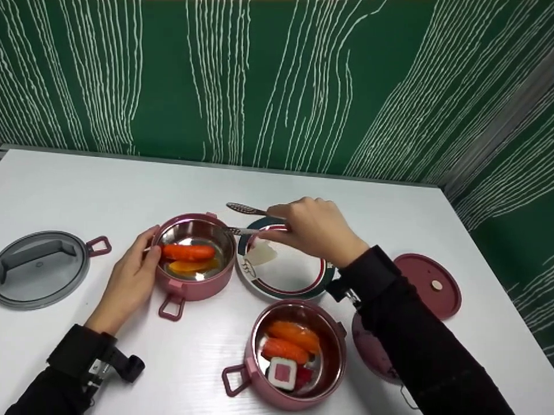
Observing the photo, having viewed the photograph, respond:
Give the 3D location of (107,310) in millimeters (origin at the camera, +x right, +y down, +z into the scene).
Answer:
(-226, 138, 393)

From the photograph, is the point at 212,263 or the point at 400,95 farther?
the point at 400,95

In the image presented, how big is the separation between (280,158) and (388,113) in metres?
0.28

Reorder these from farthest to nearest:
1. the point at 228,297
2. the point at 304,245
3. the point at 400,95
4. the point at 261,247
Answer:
the point at 400,95
the point at 261,247
the point at 228,297
the point at 304,245

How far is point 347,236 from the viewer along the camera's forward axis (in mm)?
424

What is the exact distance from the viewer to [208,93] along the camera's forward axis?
646 millimetres

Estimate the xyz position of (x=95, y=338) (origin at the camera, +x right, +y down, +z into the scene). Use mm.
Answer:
(-226, 164, 366)

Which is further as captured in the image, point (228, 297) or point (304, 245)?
point (228, 297)

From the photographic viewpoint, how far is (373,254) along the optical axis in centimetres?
41.0

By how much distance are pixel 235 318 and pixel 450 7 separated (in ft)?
2.20

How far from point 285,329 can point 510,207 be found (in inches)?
25.22

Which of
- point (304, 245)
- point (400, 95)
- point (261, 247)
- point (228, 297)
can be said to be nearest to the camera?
point (304, 245)

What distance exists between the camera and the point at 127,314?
40.4cm

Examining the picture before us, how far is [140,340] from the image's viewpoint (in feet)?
1.50

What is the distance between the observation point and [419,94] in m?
0.70

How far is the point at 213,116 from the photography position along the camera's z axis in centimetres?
69.0

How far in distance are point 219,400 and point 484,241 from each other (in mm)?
767

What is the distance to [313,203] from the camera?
45.4 centimetres

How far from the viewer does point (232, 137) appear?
2.439 ft

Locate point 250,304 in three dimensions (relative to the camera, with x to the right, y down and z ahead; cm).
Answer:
(-4.8, 17.4, 54.1)

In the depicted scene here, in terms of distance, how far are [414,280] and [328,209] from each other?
1.059 ft

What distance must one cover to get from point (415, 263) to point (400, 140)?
321 millimetres
